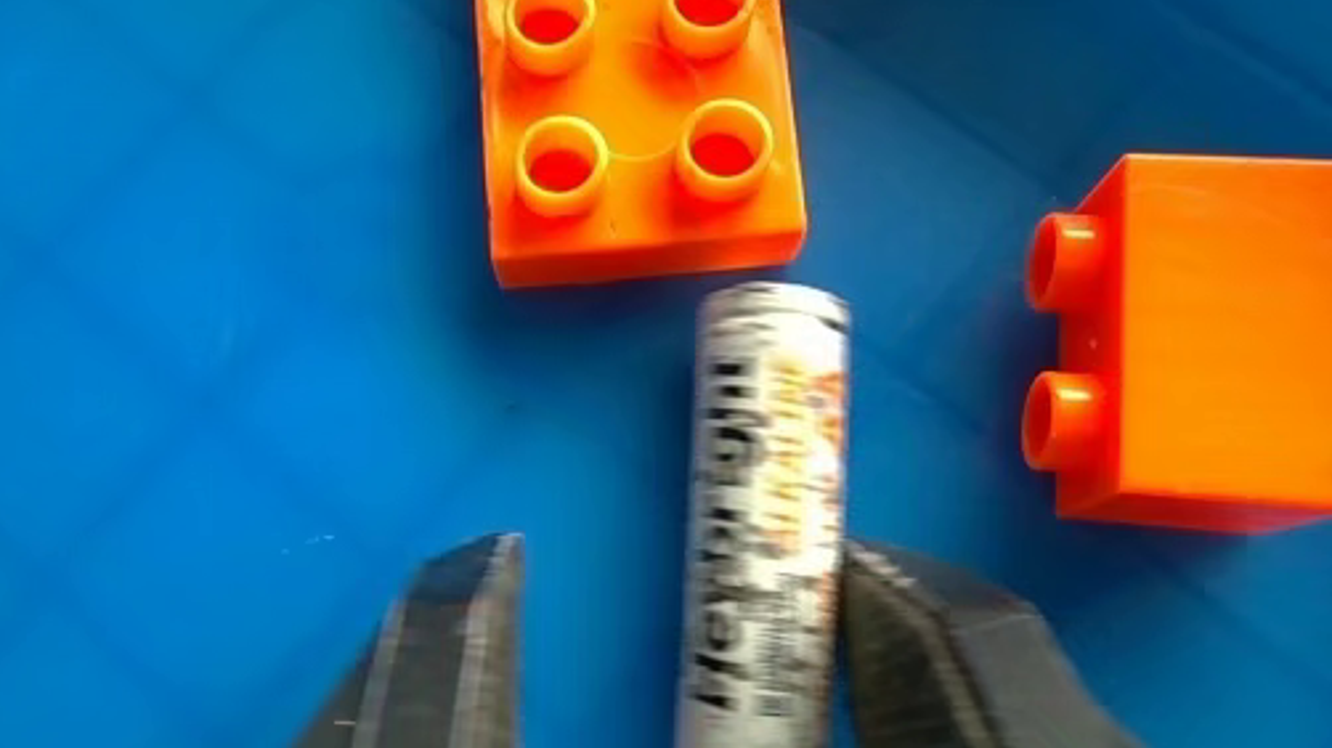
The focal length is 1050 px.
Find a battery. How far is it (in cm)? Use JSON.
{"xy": [765, 553], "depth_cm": 9.4}
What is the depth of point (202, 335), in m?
0.12
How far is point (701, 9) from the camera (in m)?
0.11
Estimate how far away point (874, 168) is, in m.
0.11
